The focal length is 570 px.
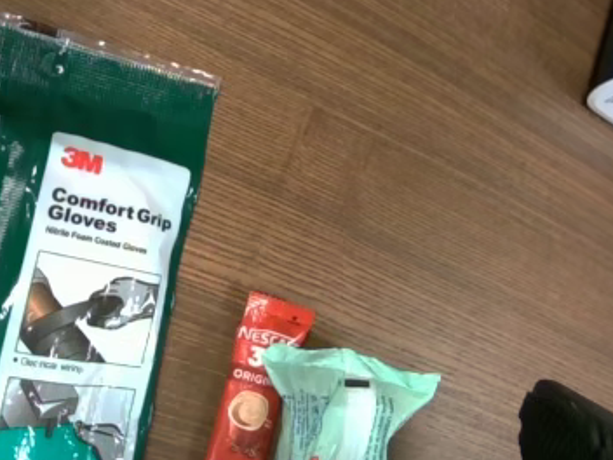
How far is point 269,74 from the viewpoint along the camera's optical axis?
0.266 meters

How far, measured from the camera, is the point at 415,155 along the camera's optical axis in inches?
11.89

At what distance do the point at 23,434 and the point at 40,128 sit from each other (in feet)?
0.379

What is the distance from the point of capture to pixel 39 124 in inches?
8.16

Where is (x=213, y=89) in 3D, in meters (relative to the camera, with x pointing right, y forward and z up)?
(-0.042, 0.252, 0.064)

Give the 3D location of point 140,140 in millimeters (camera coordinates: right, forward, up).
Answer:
(-70, 229, 38)

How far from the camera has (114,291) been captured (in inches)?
8.52

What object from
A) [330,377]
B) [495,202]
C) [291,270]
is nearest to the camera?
[330,377]

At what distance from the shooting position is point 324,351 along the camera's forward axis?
256 mm

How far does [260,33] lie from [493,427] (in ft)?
0.787

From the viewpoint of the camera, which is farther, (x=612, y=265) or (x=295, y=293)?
(x=612, y=265)

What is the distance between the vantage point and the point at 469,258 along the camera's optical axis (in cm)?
31.6

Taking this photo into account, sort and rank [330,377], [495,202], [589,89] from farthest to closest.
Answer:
[589,89]
[495,202]
[330,377]

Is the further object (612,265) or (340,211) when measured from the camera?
(612,265)

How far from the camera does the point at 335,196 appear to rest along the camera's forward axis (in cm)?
28.0

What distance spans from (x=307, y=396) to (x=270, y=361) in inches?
0.80

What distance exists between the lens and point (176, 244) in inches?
9.35

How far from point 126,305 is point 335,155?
12.4 centimetres

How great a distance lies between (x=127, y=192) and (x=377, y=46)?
0.152 metres

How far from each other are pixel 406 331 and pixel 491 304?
0.057m

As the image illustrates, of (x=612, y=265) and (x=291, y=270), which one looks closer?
(x=291, y=270)

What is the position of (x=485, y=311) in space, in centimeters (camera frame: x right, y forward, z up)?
(9.5, 32.0, -4.3)

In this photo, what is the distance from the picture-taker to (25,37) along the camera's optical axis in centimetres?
21.4
